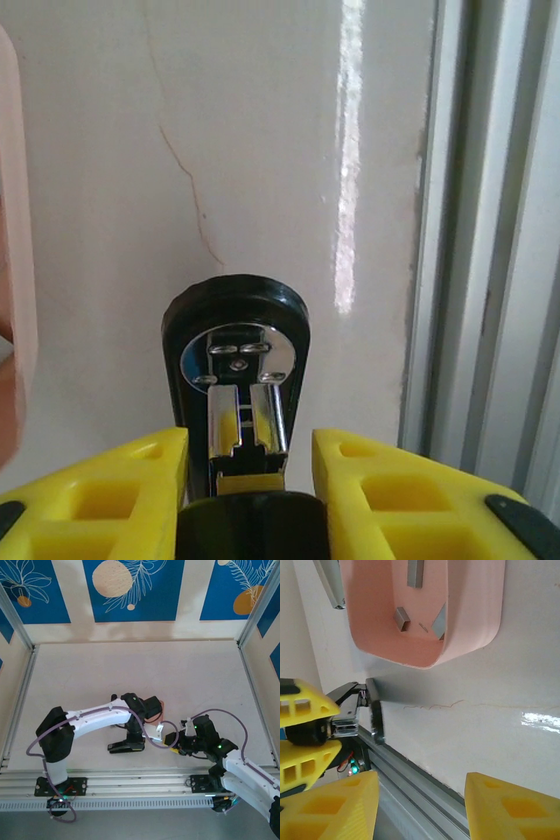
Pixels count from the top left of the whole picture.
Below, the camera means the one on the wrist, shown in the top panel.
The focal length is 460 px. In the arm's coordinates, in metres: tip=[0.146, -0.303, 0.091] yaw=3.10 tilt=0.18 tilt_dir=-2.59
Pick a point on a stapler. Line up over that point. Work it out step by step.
Stapler: at (237, 321)
Going straight down, the gripper lands at: (254, 450)
Offset right in the image ≈ -0.002 m
Offset up in the image ≈ 0.024 m
Image right, in the arm's axes = (cos(yaw), sin(yaw)) = (cos(3.10), sin(3.10)) = (-0.999, 0.042)
Image up, in the arm's axes = (-sin(yaw), cos(yaw)) = (-0.042, -0.999)
Move = offset right × image right + offset up × image up = -0.002 × (-0.999, 0.042) + 0.024 × (-0.042, -0.999) = (0.001, -0.024) m
Target = tip + move = (0.146, -0.303) + (0.001, -0.024) = (0.147, -0.327) m
Distance to move = √(0.001² + (-0.024)²) = 0.024 m
Lined up already (within 0.02 m)? 0.024 ≥ 0.02, so no
